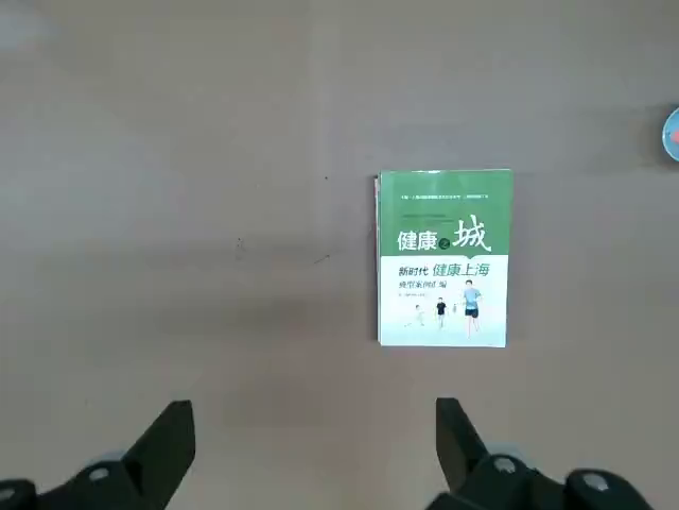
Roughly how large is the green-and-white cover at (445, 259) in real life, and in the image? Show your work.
Physical span ≈ 23.8 cm
Edges: (445, 171), (445, 345)
Span in the image = 345 - 171 = 174 px
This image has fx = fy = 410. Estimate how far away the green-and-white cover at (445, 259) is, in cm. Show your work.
Distance from the camera = focal length * physical span / span in the image = 410 * 23.8 / 174 = 56.1 cm
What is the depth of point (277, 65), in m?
0.569
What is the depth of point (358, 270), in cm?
60.2
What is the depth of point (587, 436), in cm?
62.2
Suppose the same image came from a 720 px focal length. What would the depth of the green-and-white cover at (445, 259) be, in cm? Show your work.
Distance from the camera = focal length * physical span / span in the image = 720 * 23.8 / 174 = 98.5 cm
